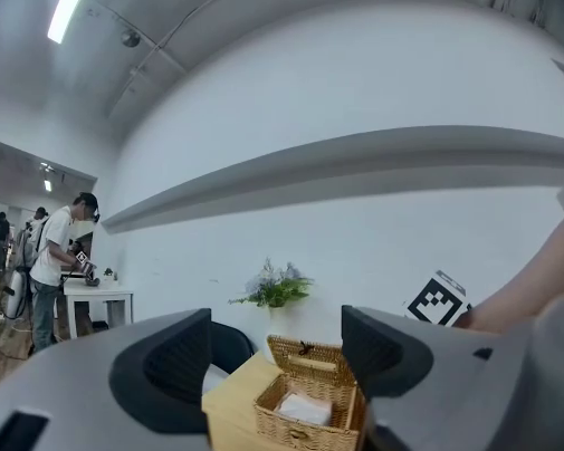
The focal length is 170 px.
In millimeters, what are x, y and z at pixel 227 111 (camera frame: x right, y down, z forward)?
(-290, -623, 785)

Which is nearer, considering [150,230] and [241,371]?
[241,371]

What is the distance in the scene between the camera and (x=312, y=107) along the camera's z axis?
0.571 metres

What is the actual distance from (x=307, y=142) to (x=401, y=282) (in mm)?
574

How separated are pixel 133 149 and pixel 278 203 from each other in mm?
2001

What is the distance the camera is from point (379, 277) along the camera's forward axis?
1.714ft

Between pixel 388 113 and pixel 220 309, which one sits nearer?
pixel 388 113

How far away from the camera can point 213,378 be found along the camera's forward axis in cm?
66.0

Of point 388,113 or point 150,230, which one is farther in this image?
point 150,230

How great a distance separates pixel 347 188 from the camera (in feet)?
2.044

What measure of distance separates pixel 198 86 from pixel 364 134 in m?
1.423

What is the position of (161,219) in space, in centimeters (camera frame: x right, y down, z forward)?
(-91.1, -5.0, 110.4)

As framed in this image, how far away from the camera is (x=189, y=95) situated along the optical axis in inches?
43.26

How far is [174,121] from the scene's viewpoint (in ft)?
3.515

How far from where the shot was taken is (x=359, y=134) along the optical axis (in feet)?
1.586

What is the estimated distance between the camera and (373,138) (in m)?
0.495

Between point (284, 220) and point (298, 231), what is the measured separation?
0.081 metres

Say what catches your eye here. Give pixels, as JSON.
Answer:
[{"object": "box", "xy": [306, 426]}]
